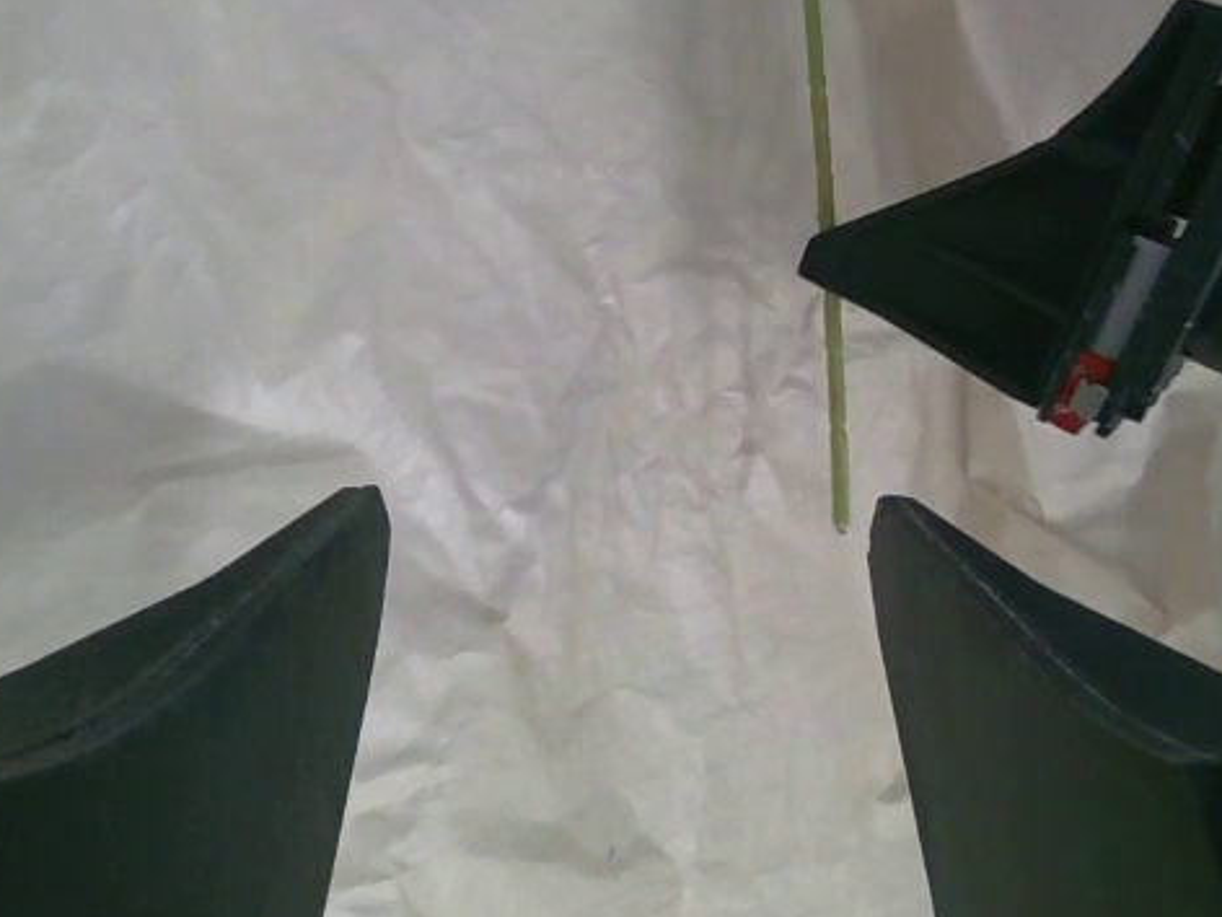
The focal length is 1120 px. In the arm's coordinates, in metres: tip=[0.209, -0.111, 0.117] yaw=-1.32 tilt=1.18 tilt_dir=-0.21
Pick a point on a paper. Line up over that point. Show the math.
Paper: at (182, 159)
Going straight down, the gripper lands at: (242, 506)
Gap right in the image ~ -0.015 m
Gap up in the image ~ 0.068 m
Image right, in the arm's axes = (cos(yaw), sin(yaw)) = (cos(-1.32), sin(-1.32)) = (0.248, -0.969)
Image up, in the arm's axes = (-sin(yaw), cos(yaw)) = (0.969, 0.248)
Move = gap right * image right + gap up * image up = -0.015 * (0.248, -0.969) + 0.068 * (0.969, 0.248) = (0.062, 0.031) m
Target = tip + move = (0.209, -0.111) + (0.062, 0.031) = (0.271, -0.080) m
Distance to move = sqrt(0.062**2 + 0.031**2) = 0.069 m
Lined up before the move (within 0.02 m)? 0.069 >= 0.02, so no
